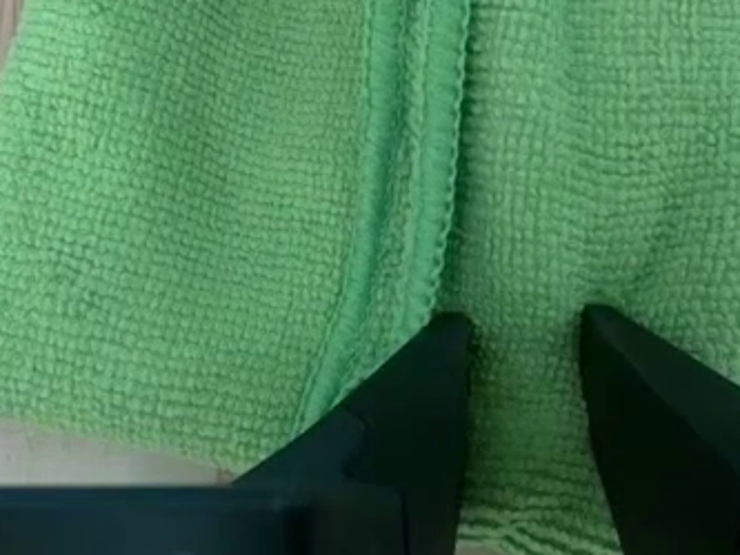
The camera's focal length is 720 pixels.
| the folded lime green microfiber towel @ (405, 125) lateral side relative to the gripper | Left |
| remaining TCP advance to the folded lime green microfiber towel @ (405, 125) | 1.0 cm |
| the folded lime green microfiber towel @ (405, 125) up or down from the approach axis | Up |
